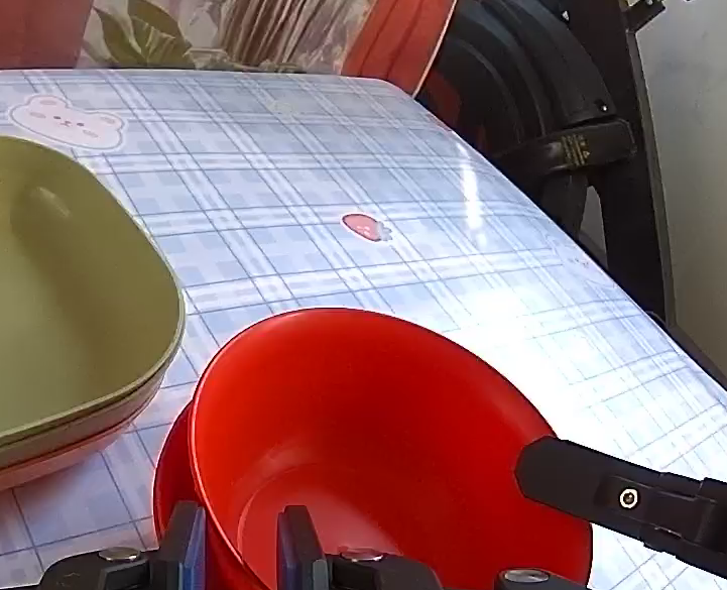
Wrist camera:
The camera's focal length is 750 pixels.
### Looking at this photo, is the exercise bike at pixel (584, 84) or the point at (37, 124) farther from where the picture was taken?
The exercise bike at pixel (584, 84).

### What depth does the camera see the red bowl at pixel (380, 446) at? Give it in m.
0.228 m.

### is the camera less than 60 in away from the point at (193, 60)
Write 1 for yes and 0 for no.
1

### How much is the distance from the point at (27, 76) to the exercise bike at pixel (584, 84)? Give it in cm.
60.2 cm.

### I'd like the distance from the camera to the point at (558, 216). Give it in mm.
850 mm.

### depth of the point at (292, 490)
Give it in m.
0.215 m.

